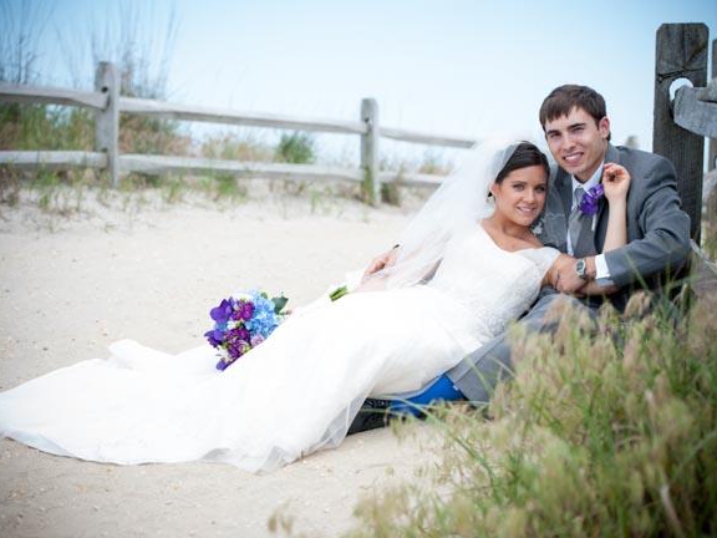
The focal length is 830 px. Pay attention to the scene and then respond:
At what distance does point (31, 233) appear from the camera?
867cm

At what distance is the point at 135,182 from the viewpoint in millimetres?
10652

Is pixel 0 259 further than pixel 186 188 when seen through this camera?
No

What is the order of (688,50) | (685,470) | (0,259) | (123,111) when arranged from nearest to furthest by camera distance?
(685,470) < (688,50) < (0,259) < (123,111)

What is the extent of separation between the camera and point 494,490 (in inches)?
94.4

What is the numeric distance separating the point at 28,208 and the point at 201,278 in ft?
8.12

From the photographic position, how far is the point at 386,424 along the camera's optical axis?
4.06 meters

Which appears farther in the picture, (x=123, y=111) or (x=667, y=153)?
(x=123, y=111)

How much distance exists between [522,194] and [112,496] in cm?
246

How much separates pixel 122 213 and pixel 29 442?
572 cm

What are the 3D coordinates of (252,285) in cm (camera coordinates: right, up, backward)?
(-102, -16, -792)

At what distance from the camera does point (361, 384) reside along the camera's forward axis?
3957 mm

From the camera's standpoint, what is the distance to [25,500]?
11.6ft

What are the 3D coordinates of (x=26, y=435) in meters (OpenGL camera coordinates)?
(-1.69, -0.84, -4.22)

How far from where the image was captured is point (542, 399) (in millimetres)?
2358

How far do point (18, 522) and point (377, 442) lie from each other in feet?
5.26

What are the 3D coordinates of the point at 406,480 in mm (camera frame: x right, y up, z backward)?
(193, -851, -3328)

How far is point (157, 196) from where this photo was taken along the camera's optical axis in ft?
34.3

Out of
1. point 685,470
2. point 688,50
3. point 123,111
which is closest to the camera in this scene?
point 685,470

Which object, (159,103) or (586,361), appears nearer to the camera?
(586,361)

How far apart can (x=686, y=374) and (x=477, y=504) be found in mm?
722

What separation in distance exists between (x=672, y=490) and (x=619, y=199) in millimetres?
2109

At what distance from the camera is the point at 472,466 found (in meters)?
2.77
